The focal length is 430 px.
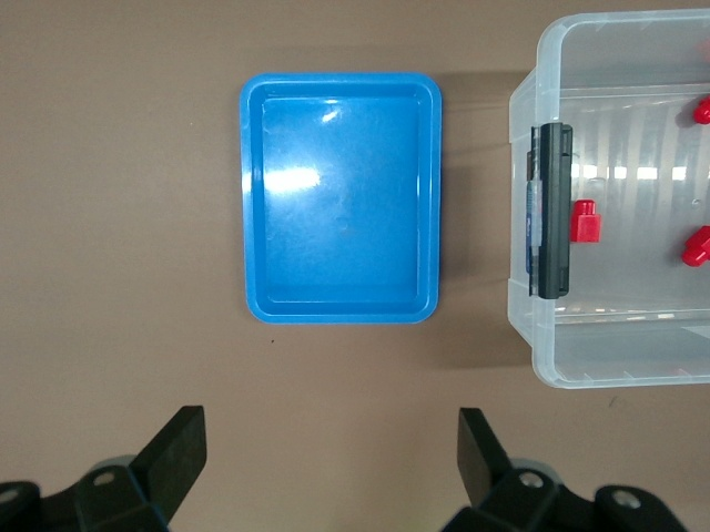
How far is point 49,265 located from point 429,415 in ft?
1.957

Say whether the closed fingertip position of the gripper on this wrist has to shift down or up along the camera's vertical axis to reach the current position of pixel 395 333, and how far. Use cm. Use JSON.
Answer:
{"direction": "down", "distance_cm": 2.9}

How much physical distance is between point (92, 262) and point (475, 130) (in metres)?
0.572

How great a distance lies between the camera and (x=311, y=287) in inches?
24.35

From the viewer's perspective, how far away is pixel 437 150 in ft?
1.872

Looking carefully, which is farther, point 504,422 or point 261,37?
point 504,422

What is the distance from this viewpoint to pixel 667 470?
664mm

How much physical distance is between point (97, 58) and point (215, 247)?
297 millimetres

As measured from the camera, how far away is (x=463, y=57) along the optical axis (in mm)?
579

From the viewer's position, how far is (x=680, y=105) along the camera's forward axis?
58.4cm

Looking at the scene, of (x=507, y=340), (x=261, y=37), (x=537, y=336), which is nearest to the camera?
(x=537, y=336)

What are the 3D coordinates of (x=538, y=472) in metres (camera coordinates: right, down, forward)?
(0.046, 0.052, 0.109)

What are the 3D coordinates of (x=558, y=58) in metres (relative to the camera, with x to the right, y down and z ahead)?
(0.196, -0.208, 0.417)

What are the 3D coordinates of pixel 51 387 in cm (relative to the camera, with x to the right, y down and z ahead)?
(-45.8, 17.4, 63.6)

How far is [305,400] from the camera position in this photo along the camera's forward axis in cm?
64.2

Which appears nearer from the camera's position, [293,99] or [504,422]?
[293,99]

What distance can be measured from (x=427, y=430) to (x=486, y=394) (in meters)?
0.105

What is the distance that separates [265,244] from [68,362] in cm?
34.7

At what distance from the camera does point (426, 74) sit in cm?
58.1

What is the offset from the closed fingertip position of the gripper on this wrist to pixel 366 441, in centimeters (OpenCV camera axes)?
(2.3, 19.8, 48.8)

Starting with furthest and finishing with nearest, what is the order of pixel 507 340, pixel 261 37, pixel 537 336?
1. pixel 507 340
2. pixel 261 37
3. pixel 537 336

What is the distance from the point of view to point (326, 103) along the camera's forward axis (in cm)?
58.4

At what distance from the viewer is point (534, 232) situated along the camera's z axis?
1.479 ft

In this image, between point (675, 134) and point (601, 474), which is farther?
point (601, 474)

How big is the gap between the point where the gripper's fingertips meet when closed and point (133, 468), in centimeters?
7.1

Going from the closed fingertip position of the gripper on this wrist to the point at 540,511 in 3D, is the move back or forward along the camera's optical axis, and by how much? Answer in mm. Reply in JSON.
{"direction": "back", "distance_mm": 71}

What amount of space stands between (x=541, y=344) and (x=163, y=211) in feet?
1.706
